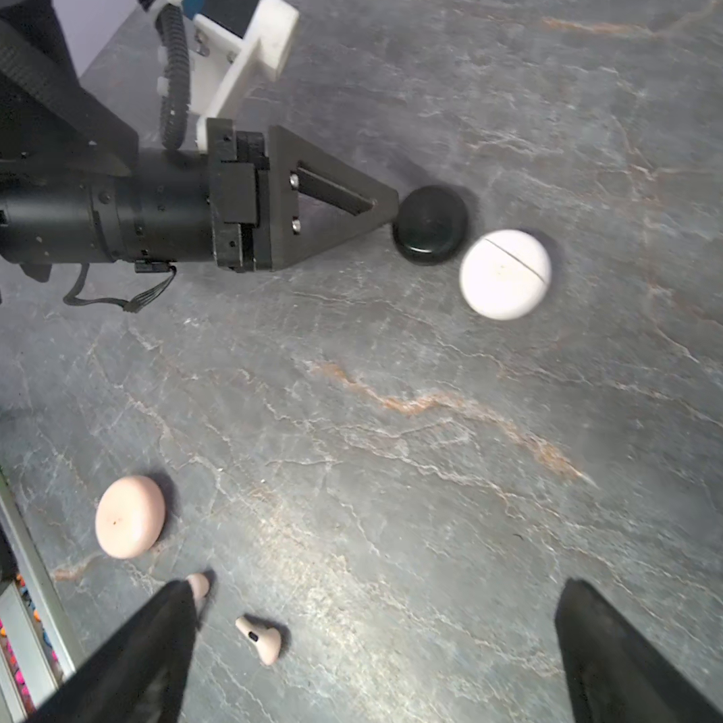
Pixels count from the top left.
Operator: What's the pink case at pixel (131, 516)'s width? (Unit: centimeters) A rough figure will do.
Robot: 5 cm.
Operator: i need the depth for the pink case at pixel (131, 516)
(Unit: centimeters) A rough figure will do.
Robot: 30 cm.
